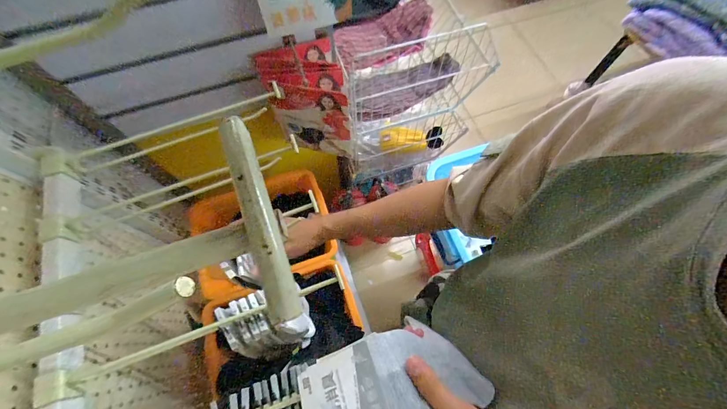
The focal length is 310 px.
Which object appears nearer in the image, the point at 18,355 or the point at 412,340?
the point at 412,340

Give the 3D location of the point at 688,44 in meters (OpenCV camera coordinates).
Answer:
(1.118, -0.550, 1.079)

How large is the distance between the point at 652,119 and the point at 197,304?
941mm

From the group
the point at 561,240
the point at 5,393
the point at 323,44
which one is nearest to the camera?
the point at 561,240

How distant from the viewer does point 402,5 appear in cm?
106.7

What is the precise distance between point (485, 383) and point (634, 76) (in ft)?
0.997

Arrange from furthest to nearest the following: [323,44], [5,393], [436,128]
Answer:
1. [436,128]
2. [323,44]
3. [5,393]

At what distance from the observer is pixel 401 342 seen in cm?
30.6

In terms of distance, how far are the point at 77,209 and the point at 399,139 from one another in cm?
95.0

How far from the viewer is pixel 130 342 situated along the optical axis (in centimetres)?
60.1

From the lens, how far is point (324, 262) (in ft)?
2.764

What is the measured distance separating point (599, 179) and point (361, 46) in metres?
0.945

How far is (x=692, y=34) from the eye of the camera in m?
1.071

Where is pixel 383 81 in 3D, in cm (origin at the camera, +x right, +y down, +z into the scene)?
(6.3, -38.7, 98.9)

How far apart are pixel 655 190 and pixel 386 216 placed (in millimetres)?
348

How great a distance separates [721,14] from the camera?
99.9cm

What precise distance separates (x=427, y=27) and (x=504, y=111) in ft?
3.185

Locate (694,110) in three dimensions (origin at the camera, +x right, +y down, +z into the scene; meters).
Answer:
(0.198, -0.056, 0.188)

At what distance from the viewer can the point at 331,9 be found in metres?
0.577

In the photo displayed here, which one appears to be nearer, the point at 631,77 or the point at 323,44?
the point at 631,77

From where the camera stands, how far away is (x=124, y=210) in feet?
2.230

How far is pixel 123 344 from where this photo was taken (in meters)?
0.587

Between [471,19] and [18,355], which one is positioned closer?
[18,355]
